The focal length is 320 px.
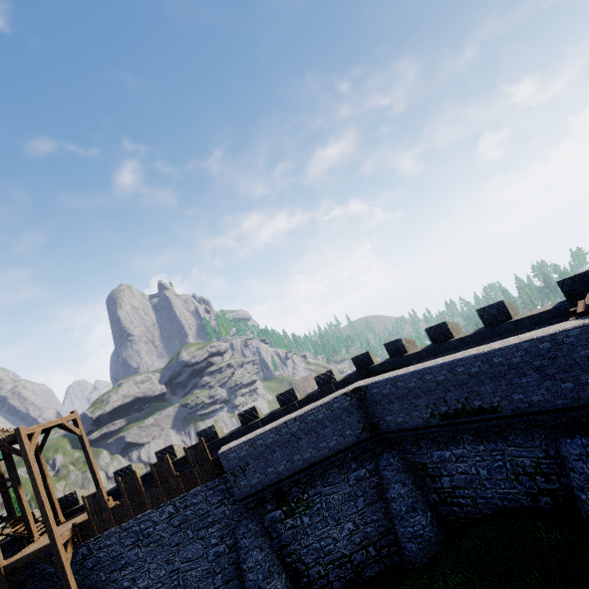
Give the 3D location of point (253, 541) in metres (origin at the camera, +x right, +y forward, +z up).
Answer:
(-2.05, 16.10, -12.63)

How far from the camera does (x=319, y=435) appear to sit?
55.1 ft

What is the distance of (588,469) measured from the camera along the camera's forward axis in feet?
34.0

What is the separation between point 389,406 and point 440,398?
274 cm

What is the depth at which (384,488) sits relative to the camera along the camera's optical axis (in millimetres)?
16272

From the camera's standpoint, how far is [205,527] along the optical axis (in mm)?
16929

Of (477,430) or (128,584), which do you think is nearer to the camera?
(477,430)

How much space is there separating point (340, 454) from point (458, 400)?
696cm

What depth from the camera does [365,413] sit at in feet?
55.1

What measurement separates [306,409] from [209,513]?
7554 mm

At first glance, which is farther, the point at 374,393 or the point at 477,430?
the point at 374,393

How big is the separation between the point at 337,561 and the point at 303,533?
7.20 ft

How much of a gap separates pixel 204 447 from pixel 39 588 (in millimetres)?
10887

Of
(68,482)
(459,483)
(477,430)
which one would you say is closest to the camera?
(477,430)

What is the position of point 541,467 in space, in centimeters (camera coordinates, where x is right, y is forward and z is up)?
(970, 1211, -683)

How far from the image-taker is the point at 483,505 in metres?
14.0

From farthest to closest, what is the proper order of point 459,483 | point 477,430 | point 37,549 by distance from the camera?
1. point 37,549
2. point 459,483
3. point 477,430

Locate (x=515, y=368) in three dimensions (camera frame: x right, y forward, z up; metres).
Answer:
(8.28, 11.63, -2.79)

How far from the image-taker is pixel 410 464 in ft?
53.1

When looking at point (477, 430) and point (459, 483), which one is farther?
point (459, 483)

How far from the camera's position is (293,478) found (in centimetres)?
1663

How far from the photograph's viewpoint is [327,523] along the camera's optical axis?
16.6 m

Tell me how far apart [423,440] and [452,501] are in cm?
311
